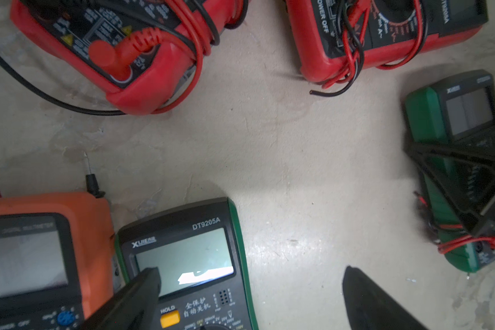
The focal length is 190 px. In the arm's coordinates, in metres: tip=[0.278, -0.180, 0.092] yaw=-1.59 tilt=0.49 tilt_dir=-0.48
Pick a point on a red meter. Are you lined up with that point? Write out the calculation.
Red meter: pixel (454, 19)
Where the gripper would land: (237, 238)
Offset right in the image ≈ 0.179 m
Offset up in the image ≈ 0.162 m
Image right, in the arm's axes = (cos(yaw), sin(yaw)) = (cos(-1.59), sin(-1.59)) = (-0.019, -1.000)
Image up, in the arm's axes = (-sin(yaw), cos(yaw)) = (1.000, -0.019)
Move = offset right × image right + offset up × image up = 0.179 × (-0.019, -1.000) + 0.162 × (1.000, -0.019) = (0.159, -0.182) m
Goal = tip + move = (0.278, -0.180) + (0.159, -0.182) = (0.437, -0.362) m
Distance to move = √(0.159² + (-0.182)²) = 0.242 m
Lined up (within 0.02 m)? 0.242 ≥ 0.02, so no
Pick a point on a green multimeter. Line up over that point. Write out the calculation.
Green multimeter: pixel (187, 240)
Where the gripper would land: (237, 238)
Offset right in the image ≈ -0.035 m
Offset up in the image ≈ 0.001 m
Image right, in the arm's axes = (cos(yaw), sin(yaw)) = (cos(-1.59), sin(-1.59)) = (-0.019, -1.000)
Image up, in the arm's axes = (-sin(yaw), cos(yaw)) = (1.000, -0.019)
Move = offset right × image right + offset up × image up = -0.035 × (-0.019, -1.000) + 0.001 × (1.000, -0.019) = (0.002, 0.035) m
Goal = tip + move = (0.278, -0.180) + (0.002, 0.035) = (0.280, -0.145) m
Distance to move = √(0.002² + 0.035²) = 0.035 m
Lined up already (within 0.02 m)? 0.035 ≥ 0.02, so no
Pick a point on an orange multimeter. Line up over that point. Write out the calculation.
Orange multimeter: pixel (49, 234)
Where the gripper would land: (237, 238)
Offset right in the image ≈ -0.105 m
Offset up in the image ≈ 0.017 m
Image right, in the arm's axes = (cos(yaw), sin(yaw)) = (cos(-1.59), sin(-1.59)) = (-0.019, -1.000)
Image up, in the arm's axes = (-sin(yaw), cos(yaw)) = (1.000, -0.019)
Move = offset right × image right + offset up × image up = -0.105 × (-0.019, -1.000) + 0.017 × (1.000, -0.019) = (0.019, 0.105) m
Goal = tip + move = (0.278, -0.180) + (0.019, 0.105) = (0.297, -0.075) m
Distance to move = √(0.019² + 0.105²) = 0.107 m
Lined up already (within 0.02 m)? 0.107 ≥ 0.02, so no
